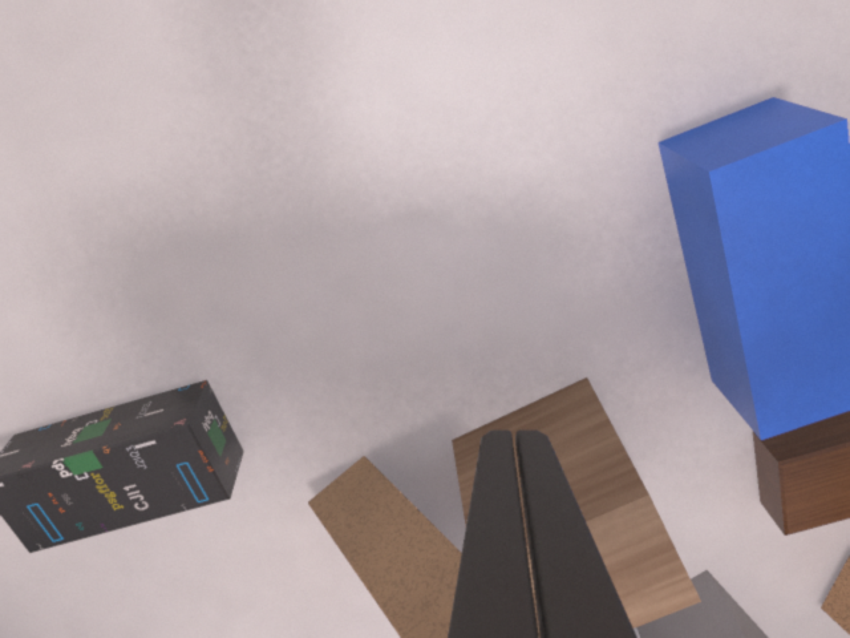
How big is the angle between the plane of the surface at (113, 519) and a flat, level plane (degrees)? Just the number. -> 0
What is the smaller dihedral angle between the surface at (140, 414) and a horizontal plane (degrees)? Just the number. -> 90
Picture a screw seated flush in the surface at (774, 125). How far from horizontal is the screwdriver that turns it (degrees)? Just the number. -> 0
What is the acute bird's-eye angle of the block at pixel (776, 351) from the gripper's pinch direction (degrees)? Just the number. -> 70
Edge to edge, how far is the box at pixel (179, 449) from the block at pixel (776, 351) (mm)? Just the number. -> 199
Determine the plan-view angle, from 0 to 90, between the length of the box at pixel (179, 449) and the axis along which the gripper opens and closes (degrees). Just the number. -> 15
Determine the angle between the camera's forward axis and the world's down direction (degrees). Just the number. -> 27
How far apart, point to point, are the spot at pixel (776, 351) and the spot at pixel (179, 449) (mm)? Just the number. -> 223
